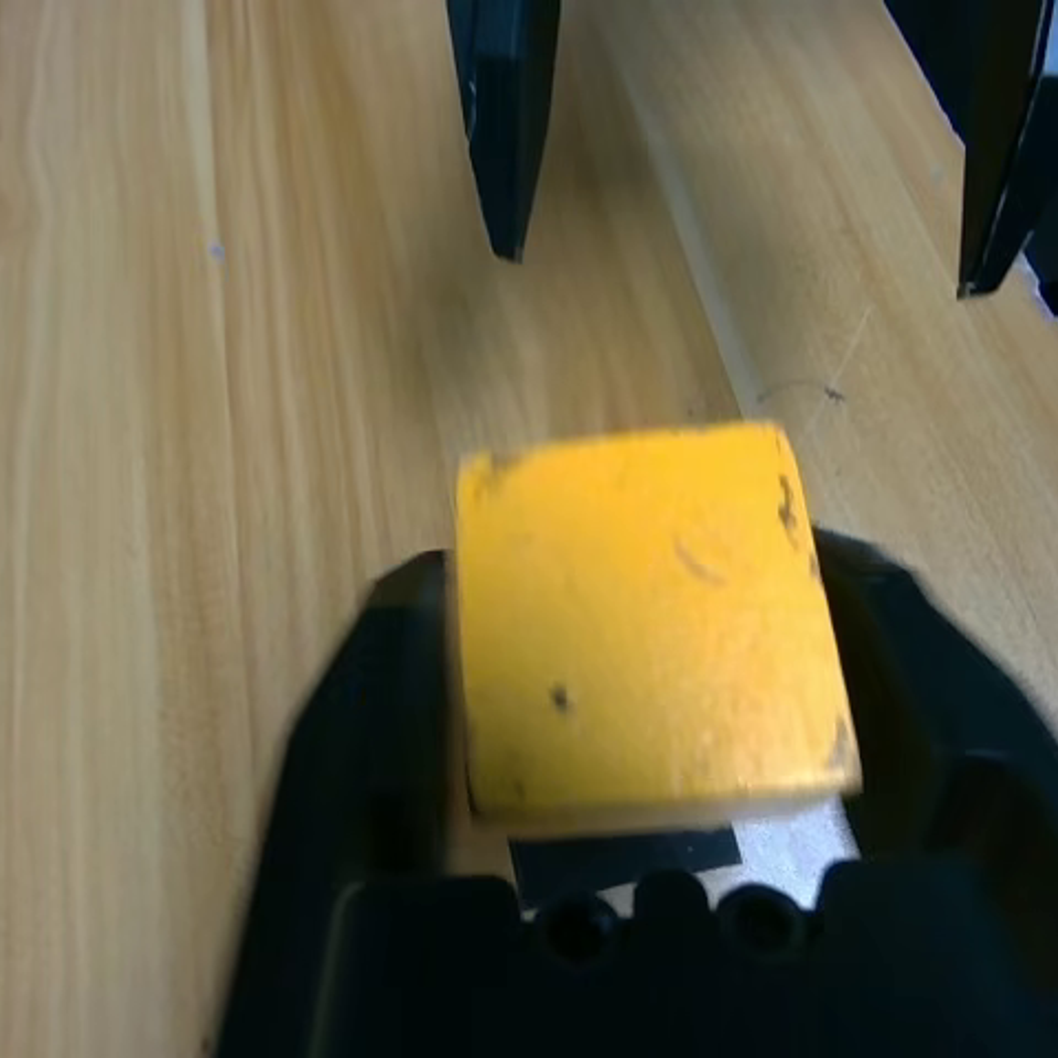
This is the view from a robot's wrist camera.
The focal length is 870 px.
| estimated width of the yellow block | 1.6 inches |
